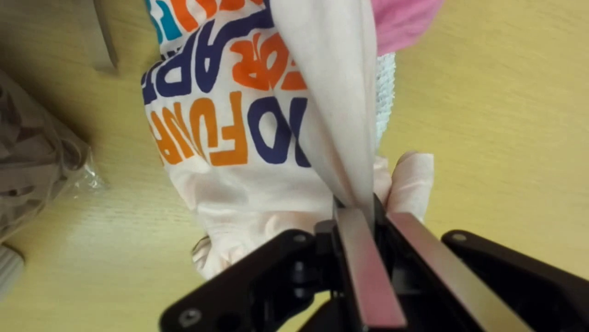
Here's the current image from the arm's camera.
the depth at the spot at [67, 249]? Report lengths in inches. Tell me briefly.
Estimated at 11.9 in.

the depth at the spot at [83, 194]? Report lengths in inches. Tell me briefly.
Estimated at 11.2 in.

the depth at the spot at [54, 191]? Report lengths in inches. Tell me briefly.
Estimated at 9.1 in.

